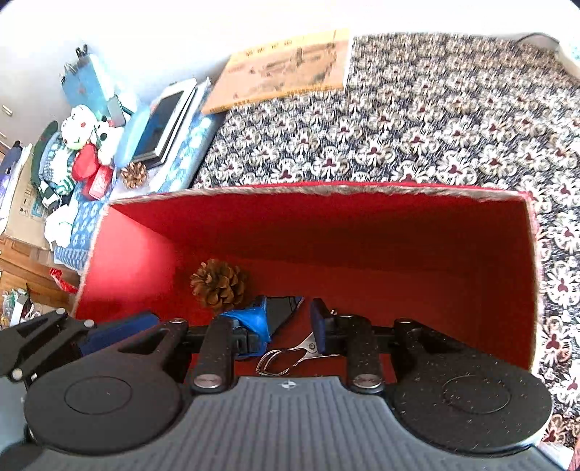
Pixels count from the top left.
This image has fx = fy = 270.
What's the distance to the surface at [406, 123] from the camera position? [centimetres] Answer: 25.7
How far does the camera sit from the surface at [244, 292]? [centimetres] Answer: 24.7
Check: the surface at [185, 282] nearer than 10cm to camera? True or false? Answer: False.
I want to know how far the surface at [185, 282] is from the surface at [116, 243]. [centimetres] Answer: 9.7
